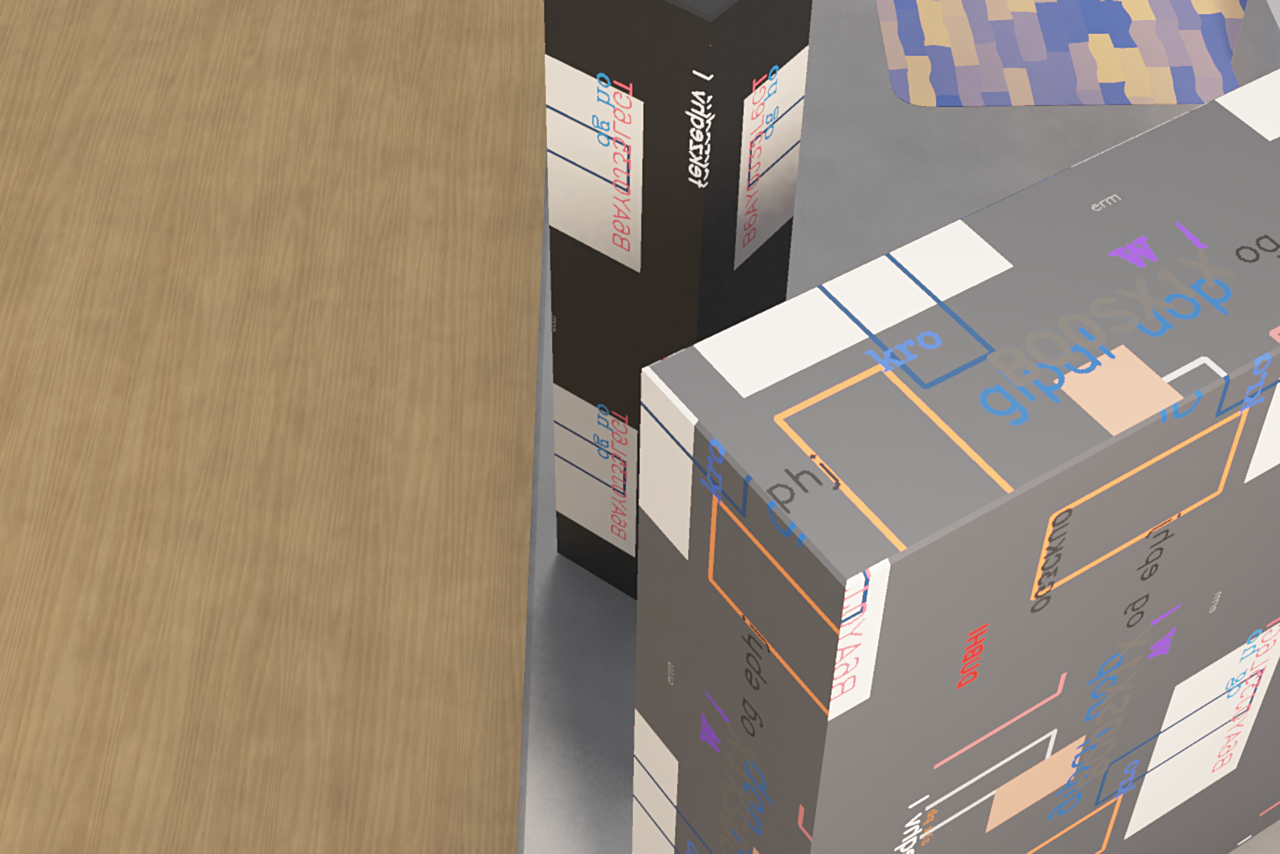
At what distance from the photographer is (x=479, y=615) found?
1.776 metres

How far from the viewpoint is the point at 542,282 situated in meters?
0.683

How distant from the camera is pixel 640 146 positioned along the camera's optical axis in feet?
1.554

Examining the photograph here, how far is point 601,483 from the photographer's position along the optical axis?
0.567 metres

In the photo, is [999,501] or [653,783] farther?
[653,783]

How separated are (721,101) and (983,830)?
0.162 m

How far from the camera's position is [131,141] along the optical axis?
7.169ft

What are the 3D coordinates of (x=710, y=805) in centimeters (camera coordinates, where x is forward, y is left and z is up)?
(42.2, -1.4, -7.5)

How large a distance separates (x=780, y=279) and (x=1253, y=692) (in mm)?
150

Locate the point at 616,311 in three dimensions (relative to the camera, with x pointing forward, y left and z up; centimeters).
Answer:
(51.7, 0.6, 2.8)

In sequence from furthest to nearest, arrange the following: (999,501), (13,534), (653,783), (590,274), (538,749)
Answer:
(13,534)
(538,749)
(590,274)
(653,783)
(999,501)

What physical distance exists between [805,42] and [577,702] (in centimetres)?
19.3

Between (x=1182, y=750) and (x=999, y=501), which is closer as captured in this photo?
(x=999, y=501)

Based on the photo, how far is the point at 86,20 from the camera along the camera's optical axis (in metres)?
2.323

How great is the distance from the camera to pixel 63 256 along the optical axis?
6.780 ft

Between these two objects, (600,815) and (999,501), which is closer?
(999,501)

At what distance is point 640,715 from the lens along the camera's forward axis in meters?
0.436

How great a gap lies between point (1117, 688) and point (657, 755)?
9.4cm

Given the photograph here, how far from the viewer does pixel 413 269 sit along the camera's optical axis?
206.1cm

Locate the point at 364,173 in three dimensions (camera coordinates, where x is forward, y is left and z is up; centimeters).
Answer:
(215.6, 27.9, 25.7)

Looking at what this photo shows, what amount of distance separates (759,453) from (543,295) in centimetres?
33.5

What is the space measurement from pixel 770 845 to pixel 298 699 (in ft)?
4.441

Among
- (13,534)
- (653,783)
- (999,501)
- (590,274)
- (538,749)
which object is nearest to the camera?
(999,501)
